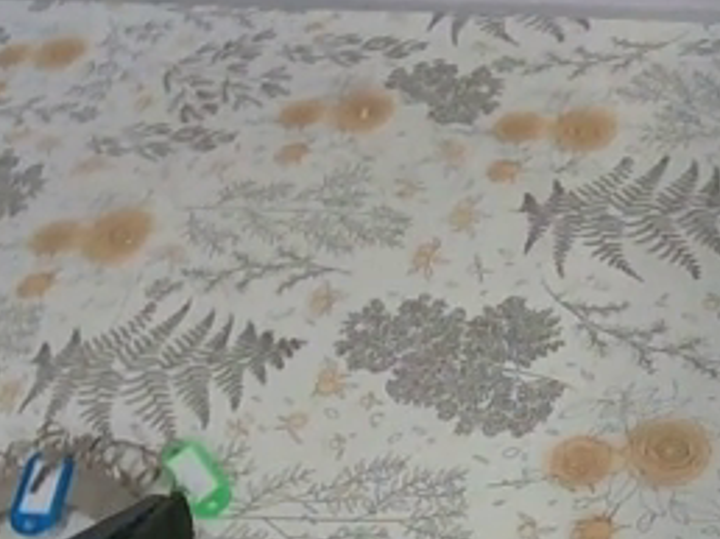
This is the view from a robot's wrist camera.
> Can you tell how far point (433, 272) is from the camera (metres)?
0.610 m
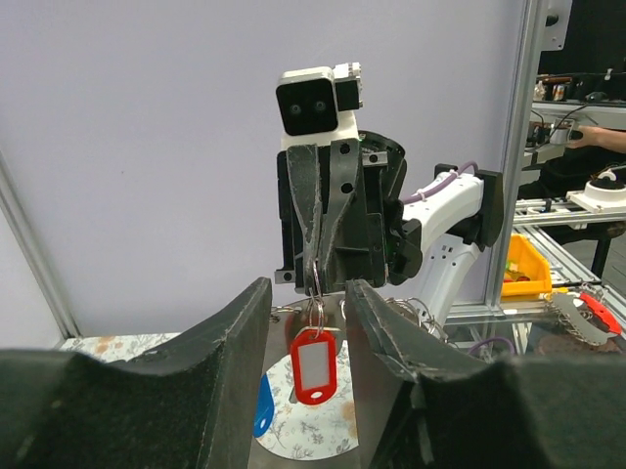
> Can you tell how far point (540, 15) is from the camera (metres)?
0.628 m
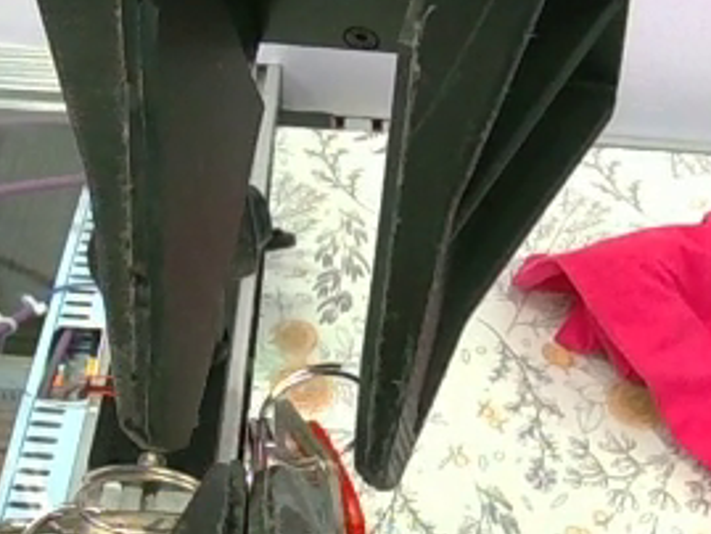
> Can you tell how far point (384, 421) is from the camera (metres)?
0.144 m
